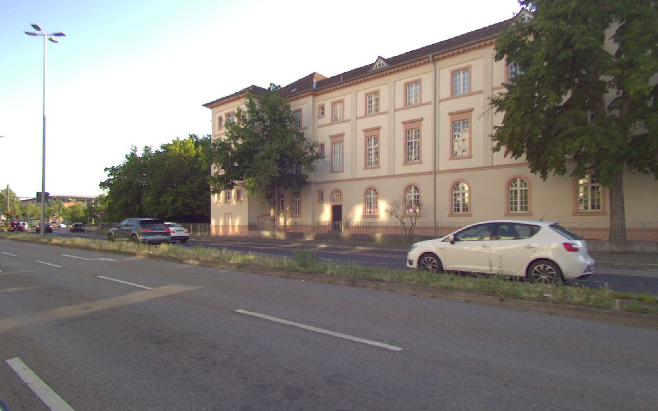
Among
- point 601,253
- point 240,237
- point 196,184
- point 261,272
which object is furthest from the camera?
point 196,184

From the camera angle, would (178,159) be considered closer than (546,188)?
No

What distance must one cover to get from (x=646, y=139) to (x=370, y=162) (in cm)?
1721

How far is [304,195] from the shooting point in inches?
1388

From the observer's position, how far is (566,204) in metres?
22.8

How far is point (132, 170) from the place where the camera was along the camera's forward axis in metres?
46.5

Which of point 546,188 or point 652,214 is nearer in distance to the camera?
point 652,214

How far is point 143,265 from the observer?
12.5 meters

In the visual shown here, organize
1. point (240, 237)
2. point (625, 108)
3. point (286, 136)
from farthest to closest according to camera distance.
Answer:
point (240, 237), point (286, 136), point (625, 108)

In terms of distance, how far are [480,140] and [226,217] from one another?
22.7 meters

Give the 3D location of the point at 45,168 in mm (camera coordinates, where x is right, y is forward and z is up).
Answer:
(-19985, 26496, 2566)

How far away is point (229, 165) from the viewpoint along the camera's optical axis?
31.1 m

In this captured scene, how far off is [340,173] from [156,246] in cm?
1928

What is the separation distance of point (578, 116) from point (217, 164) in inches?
999

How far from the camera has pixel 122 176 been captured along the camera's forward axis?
4864cm

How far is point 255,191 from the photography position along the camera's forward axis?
1219 inches

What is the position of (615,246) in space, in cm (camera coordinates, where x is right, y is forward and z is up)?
(539, 770, -76)

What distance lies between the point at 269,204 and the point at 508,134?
2306 centimetres

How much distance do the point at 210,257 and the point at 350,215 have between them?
20.3 meters

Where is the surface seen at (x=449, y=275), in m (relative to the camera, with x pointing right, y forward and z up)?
(2.79, 9.21, -1.58)

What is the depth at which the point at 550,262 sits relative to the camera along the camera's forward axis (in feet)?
26.7

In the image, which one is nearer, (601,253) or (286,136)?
(601,253)

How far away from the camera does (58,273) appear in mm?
10692
